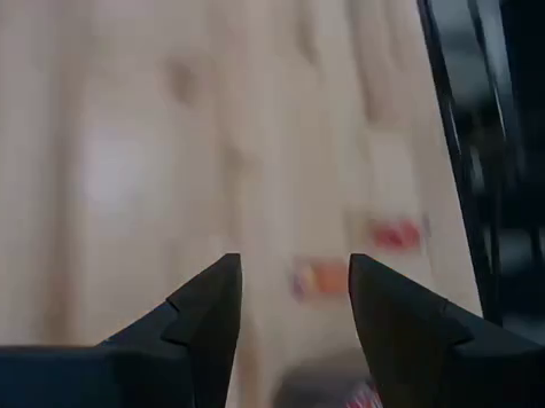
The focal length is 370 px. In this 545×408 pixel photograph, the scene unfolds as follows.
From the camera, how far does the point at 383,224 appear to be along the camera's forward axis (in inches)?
11.80

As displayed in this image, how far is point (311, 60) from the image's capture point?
1.017 ft

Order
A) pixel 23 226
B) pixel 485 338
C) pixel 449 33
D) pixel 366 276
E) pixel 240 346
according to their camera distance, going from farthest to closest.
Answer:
pixel 449 33, pixel 240 346, pixel 23 226, pixel 366 276, pixel 485 338

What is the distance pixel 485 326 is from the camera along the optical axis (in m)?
0.065

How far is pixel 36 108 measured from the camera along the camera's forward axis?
0.697 feet

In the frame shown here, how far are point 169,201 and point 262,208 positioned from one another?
0.063m

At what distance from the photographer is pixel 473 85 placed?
0.382 m

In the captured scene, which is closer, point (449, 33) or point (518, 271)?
point (518, 271)

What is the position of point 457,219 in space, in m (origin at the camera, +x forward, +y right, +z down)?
(0.337, 0.167, 0.014)

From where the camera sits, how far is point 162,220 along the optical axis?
22.7cm

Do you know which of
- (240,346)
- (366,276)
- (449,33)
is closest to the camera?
(366,276)

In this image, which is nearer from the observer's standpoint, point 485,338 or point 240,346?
point 485,338

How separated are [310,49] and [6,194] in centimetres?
24.4

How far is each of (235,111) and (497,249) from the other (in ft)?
0.896

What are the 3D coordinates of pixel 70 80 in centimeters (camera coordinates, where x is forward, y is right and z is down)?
(22.4, -12.4, -7.5)

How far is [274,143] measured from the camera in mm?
275

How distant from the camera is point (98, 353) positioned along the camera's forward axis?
0.112 feet

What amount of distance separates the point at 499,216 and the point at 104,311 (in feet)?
1.153

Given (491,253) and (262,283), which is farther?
(491,253)

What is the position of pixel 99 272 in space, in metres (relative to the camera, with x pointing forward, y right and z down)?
(0.206, -0.097, 0.038)

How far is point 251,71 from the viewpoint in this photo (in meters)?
0.282

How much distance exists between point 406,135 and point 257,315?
210 millimetres

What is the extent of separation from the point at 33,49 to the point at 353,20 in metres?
0.262
